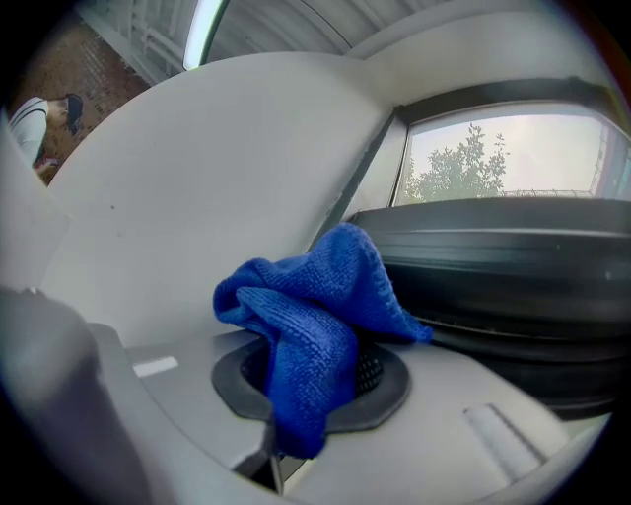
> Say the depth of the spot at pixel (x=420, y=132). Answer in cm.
47.8 cm
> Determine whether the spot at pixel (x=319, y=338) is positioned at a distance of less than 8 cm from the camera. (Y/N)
Y
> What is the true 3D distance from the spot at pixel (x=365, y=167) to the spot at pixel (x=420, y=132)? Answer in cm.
56.7 cm
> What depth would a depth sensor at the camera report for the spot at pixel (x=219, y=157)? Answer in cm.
13.2 cm
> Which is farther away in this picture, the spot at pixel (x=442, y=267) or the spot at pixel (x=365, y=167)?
The spot at pixel (x=365, y=167)
